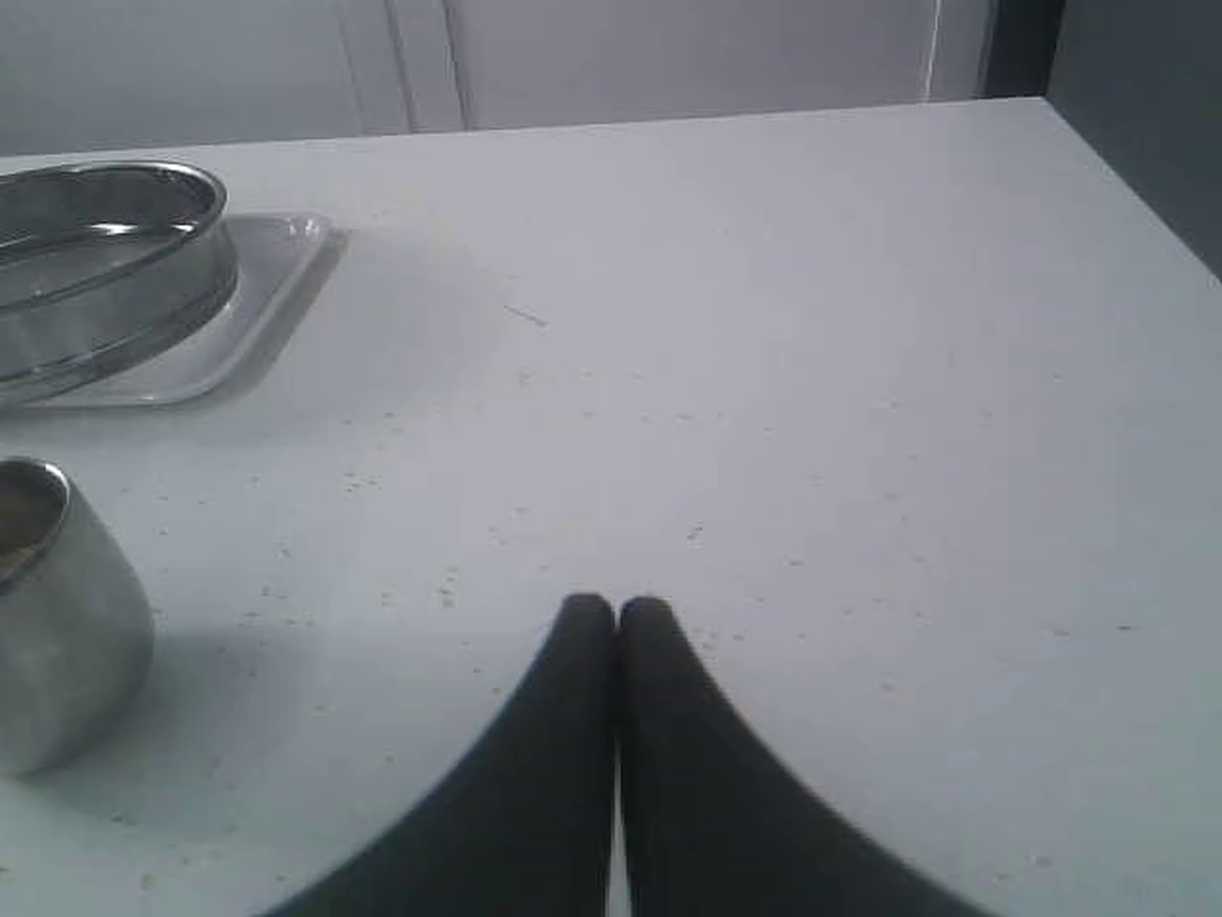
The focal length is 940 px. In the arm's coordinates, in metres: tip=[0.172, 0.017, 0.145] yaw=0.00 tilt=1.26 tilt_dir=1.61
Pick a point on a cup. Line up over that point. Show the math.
Cup: at (73, 606)
Spot straight below the gripper: below the image
Error right in the image ≈ -0.167 m
Error up in the image ≈ 0.111 m
Image right, in the arm's axes = (cos(yaw), sin(yaw)) = (cos(0.00), sin(0.00)) = (1.000, 0.000)
Image up, in the arm's axes = (-sin(yaw), cos(yaw)) = (0.000, 1.000)
Move = error right × image right + error up × image up = -0.167 × (1.000, 0.000) + 0.111 × (0.000, 1.000) = (-0.167, 0.111) m
Goal = tip + move = (0.172, 0.017) + (-0.167, 0.111) = (0.005, 0.128) m
Length of the move = √((-0.167)² + 0.111²) = 0.201 m
Lined up before the move (within 0.02 m)? 0.201 ≥ 0.02, so no
